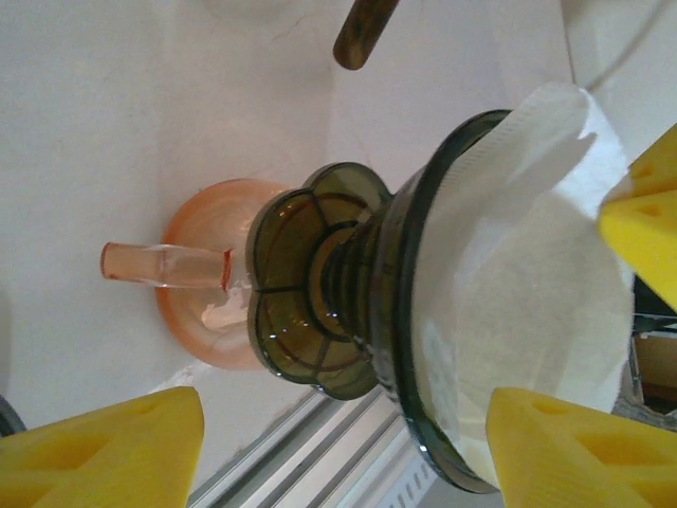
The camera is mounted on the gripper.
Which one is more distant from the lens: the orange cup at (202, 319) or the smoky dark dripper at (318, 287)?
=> orange cup
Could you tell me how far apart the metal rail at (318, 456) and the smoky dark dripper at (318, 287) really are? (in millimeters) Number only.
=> 169
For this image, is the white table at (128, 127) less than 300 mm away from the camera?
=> yes
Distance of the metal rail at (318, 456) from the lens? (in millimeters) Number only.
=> 277
